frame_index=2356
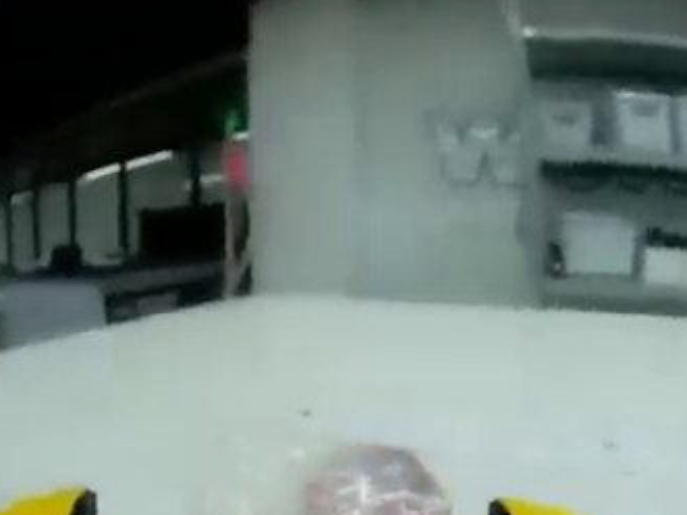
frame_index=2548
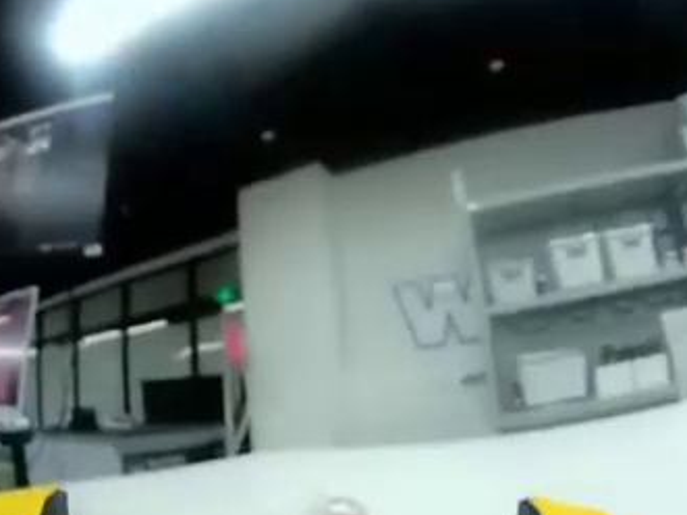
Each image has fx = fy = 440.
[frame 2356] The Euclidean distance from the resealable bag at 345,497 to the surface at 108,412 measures 24.3 cm.
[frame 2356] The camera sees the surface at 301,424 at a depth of 31.8 cm.
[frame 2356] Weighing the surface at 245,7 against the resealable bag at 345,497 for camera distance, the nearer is the resealable bag at 345,497.
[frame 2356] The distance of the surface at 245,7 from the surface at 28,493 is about 332.6 cm.
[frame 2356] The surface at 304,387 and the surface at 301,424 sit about 9.1 cm from each other.
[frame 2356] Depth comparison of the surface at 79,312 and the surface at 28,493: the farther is the surface at 79,312.
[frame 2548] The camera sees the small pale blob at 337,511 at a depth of 45.2 cm.
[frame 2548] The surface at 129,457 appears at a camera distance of 197.5 cm.
